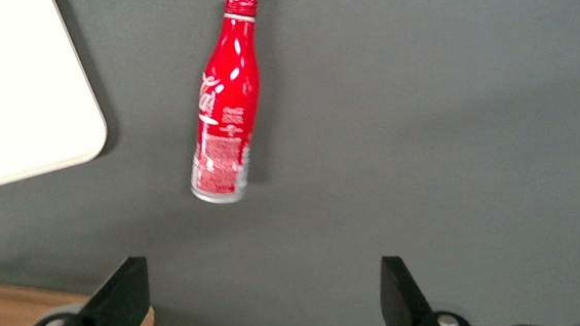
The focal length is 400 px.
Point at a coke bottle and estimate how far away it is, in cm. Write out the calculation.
Pixel: (227, 114)
Opposite edges: (199, 95), (258, 101)
Size in pixels = √((258 - 199)² + (101 - 95)²) = 59 px
True size ≈ 5.1 cm
Distance = focal length × true size / size in pixels = 400 × 5.1 / 59 = 34.6 cm
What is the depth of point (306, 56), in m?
0.374
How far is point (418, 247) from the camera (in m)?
0.434
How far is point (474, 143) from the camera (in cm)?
40.3
